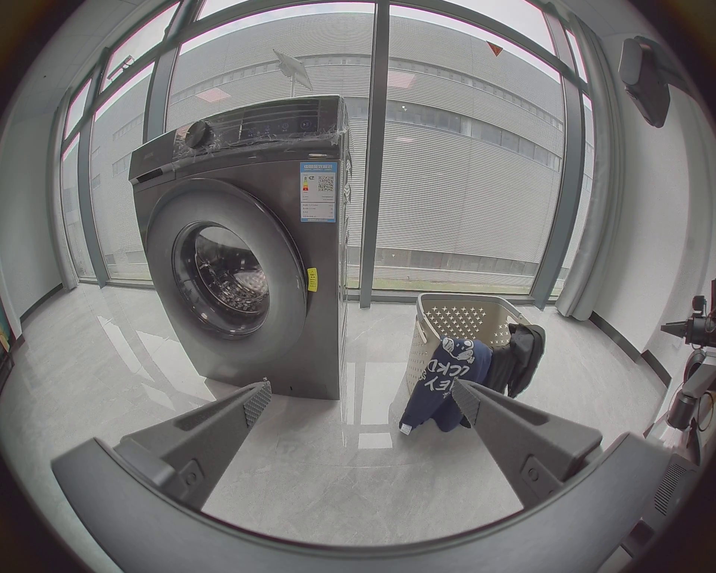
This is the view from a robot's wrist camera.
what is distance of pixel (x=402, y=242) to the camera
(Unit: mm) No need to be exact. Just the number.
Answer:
1184
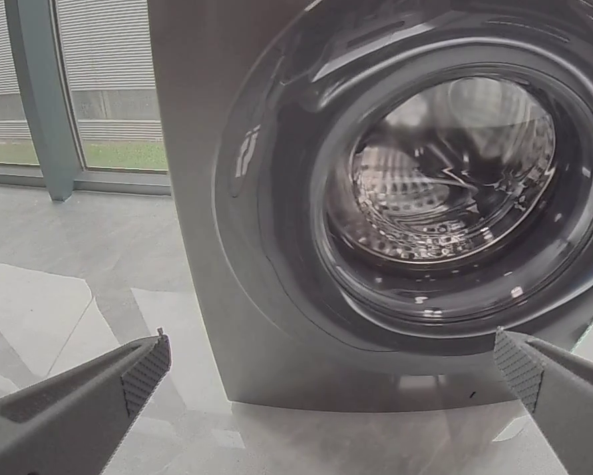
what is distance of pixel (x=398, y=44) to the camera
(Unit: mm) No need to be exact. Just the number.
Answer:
218
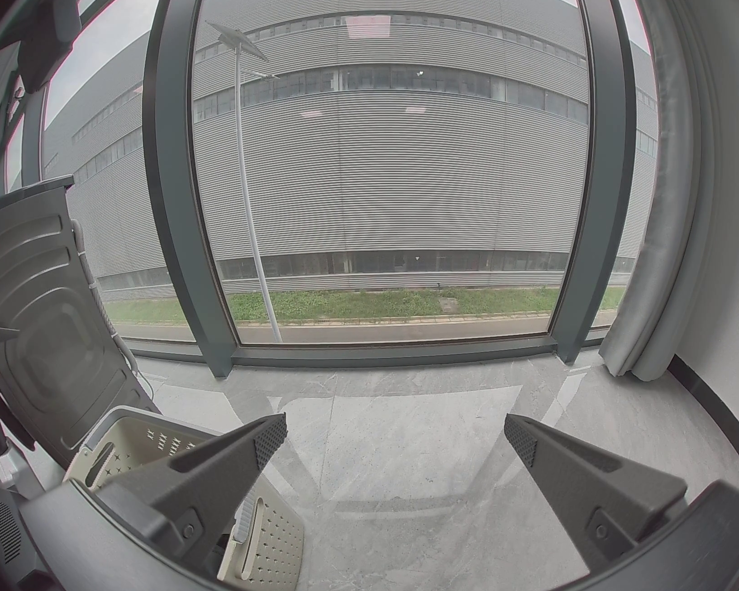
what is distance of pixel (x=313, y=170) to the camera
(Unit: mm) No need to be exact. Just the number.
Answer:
682
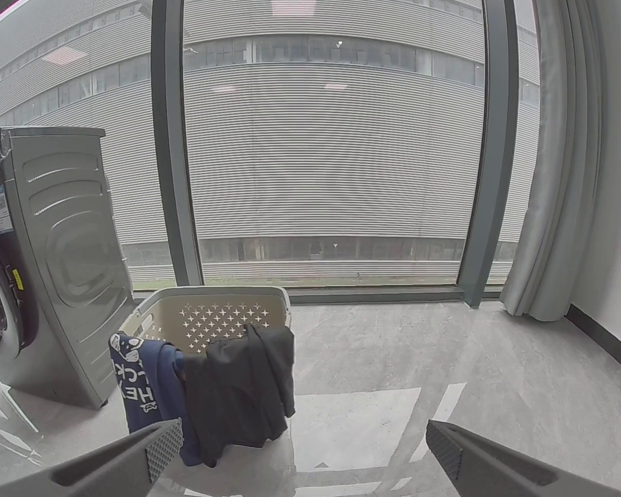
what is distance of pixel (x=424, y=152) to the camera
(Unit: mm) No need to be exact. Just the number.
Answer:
1205
